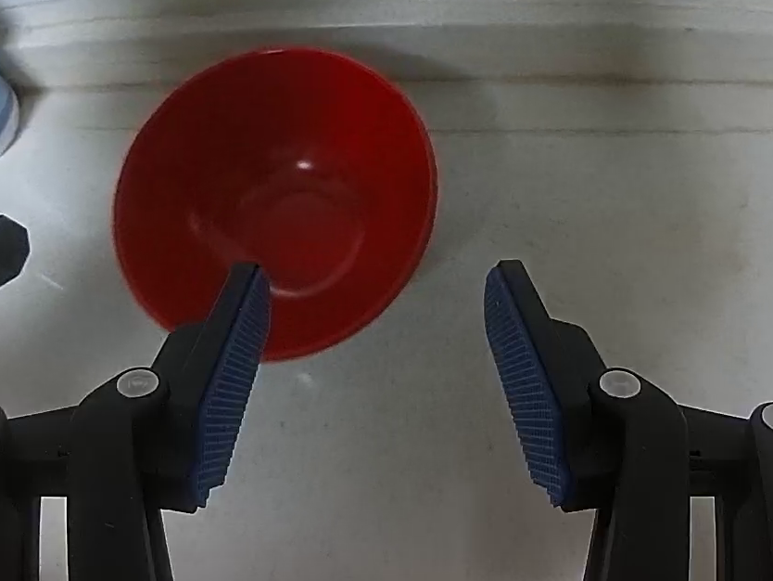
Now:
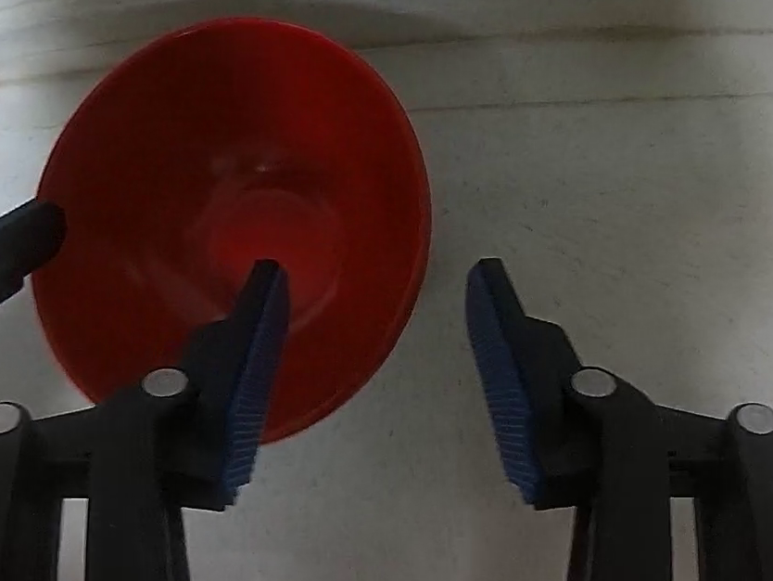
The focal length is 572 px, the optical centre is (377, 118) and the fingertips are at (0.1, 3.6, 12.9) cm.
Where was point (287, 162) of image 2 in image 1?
[321, 161]
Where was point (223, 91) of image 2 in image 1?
[278, 101]
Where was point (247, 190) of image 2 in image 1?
[286, 181]
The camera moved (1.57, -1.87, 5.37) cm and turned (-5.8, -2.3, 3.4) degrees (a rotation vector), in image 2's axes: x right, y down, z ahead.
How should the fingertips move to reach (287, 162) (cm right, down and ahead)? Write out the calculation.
In image 1: (321, 161)
Lens distortion: small
With the camera's turn undone = (321, 161) rotated by (5.8, 2.3, -3.4) degrees = (345, 106)
Parallax in x = 345 - 287 = 58 px
Pixels from centre = 345 - 377 = -32 px
Depth = (focal length × move right - pixels from centre × move ahead) / parallax = (572 × 1.57 - (-32) × 5.37) / 58 = (898.04 - (-171.84)) / 58 = 1069.88 / 58 = 18.4 cm
Right of the camera = (x - centre x) × depth / focal length = (287 - 377) × 18.4 / 572 = -2.9 cm
Down from the camera = (y - centre y) × depth / focal length = (162 - 118) × 18.4 / 572 = 1.4 cm
Offset = (right, down, depth) - fingertips = (-2.9, 1.4, 18.4) - (0.1, 3.6, 12.9) = (-3.0, -2.2, 5.5) cm
Between the fingers? no
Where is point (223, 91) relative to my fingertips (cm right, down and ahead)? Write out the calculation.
In image 1: (278, 101)
Lens distortion: small
With the camera's turn undone = (278, 101) rotated by (5.8, 2.3, -3.4) degrees = (298, 48)
Parallax in x = 298 - 223 = 75 px
Pixels from centre = 298 - 377 = -79 px
Depth = (focal length × move right - pixels from centre × move ahead) / parallax = (572 × 1.57 - (-79) × 5.37) / 75 = (898.04 - (-424.23)) / 75 = 1322.27 / 75 = 17.6 cm
Right of the camera = (x - centre x) × depth / focal length = (223 - 377) × 17.6 / 572 = -4.7 cm
Down from the camera = (y - centre y) × depth / focal length = (91 - 118) × 17.6 / 572 = -0.8 cm
Offset = (right, down, depth) - fingertips = (-4.7, -0.8, 17.6) - (0.1, 3.6, 12.9) = (-4.8, -4.4, 4.7) cm
Between the fingers? no
